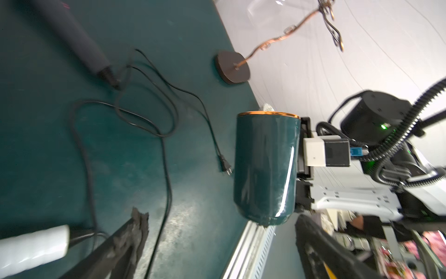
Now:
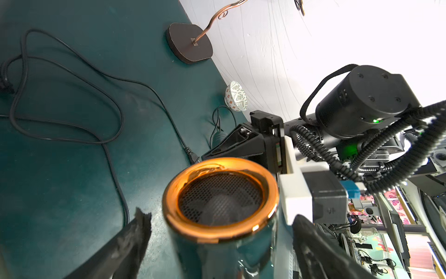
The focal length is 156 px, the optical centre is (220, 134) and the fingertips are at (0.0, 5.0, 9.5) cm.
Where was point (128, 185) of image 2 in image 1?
[174, 175]
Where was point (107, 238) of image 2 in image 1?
[154, 216]
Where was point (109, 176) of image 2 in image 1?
[162, 164]
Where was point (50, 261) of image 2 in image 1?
[117, 219]
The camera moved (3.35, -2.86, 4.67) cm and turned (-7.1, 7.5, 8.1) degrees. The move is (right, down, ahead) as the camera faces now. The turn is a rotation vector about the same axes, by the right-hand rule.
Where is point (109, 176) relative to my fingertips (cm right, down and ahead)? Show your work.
Same point in image 1: (162, 164)
Lens distortion: small
Without the rotation = (162, 164) rotated by (7.1, -7.5, -8.1) degrees = (143, 155)
Shift in x = 143 - 109 = 34 px
Pixels from centre = 143 - 220 = -77 px
Depth = (focal length * move right - pixels from centre * move ahead) / shift = (156 * 3.35 - (-77) * 4.67) / 34 = (522.6 - (-359.59)) / 34 = 882.19 / 34 = 25.9 cm
Right of the camera: about -18.4 cm
Down from the camera: about 6.5 cm
From the fingertips = (right, down, depth) - fingertips = (-18.4, 6.5, 25.9) - (0.0, 5.0, 9.5) = (-18.4, 1.5, 16.4) cm
Would closing now pinch that exact spot? no
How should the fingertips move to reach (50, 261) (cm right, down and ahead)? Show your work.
Same point in image 1: (117, 219)
Lens distortion: small
Without the rotation = (117, 219) rotated by (7.1, -7.5, -8.1) degrees = (106, 217)
Shift in x = 106 - 50 = 56 px
Pixels from centre = 106 - 220 = -114 px
Depth = (focal length * move right - pixels from centre * move ahead) / shift = (156 * 3.35 - (-114) * 4.67) / 56 = (522.6 - (-532.38)) / 56 = 1054.98 / 56 = 18.8 cm
Right of the camera: about -20.5 cm
Down from the camera: about 14.3 cm
From the fingertips = (right, down, depth) - fingertips = (-20.5, 14.3, 18.8) - (0.0, 5.0, 9.5) = (-20.5, 9.3, 9.3) cm
Would closing now pinch that exact spot? no
